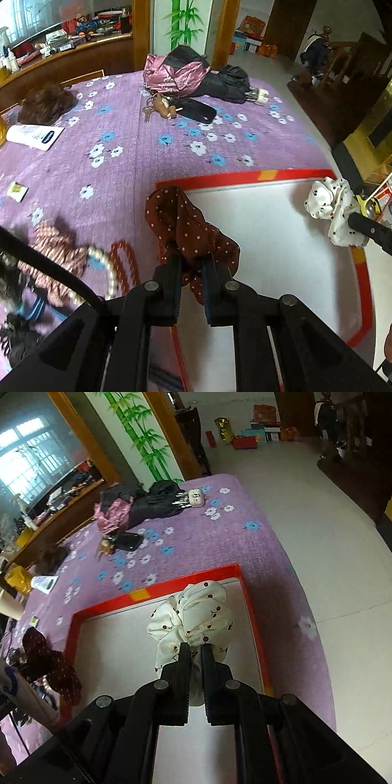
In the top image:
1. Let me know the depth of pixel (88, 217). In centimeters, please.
19.5 centimeters
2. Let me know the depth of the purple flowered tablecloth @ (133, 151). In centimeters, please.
25.0 centimeters
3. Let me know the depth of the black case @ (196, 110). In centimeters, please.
28.8 centimeters
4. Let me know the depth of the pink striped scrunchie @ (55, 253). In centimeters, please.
13.9 centimeters
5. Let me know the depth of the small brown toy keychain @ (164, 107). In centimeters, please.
28.4 centimeters
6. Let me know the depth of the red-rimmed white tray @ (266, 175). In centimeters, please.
22.1 centimeters
